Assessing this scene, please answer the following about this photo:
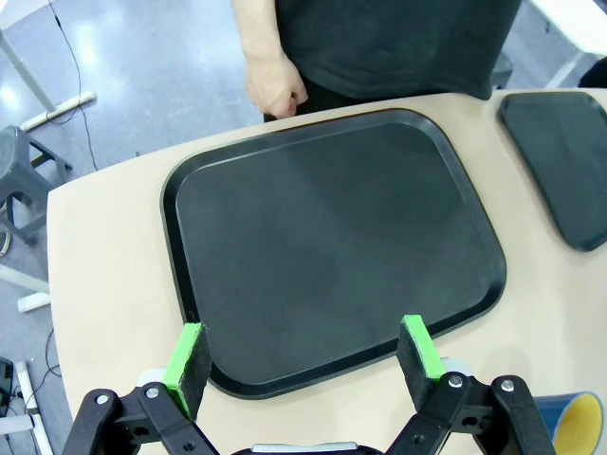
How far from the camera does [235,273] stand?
0.332m

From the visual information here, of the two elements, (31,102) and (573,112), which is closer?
(573,112)

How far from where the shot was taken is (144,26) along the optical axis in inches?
64.29

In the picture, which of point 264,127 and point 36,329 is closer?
point 264,127

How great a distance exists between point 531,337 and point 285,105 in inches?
17.25

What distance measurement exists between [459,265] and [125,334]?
35.9 centimetres

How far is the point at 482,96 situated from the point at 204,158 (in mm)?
397

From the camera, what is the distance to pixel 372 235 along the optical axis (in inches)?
13.91

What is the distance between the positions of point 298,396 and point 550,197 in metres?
0.414

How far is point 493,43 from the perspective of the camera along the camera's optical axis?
1.156 feet

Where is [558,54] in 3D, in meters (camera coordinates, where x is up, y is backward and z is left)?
(1.396, -1.871, -1.990)

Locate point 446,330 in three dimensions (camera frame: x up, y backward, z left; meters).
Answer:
(-0.096, -0.311, -0.142)

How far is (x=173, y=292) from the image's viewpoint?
1.066 feet

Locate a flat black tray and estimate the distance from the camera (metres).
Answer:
[331, 238], 0.350 metres

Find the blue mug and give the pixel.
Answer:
(575, 425)

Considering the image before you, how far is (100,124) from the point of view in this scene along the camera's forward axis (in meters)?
1.394

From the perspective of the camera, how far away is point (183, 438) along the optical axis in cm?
7.6

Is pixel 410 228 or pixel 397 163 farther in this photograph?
pixel 397 163

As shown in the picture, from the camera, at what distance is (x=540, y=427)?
0.064 metres
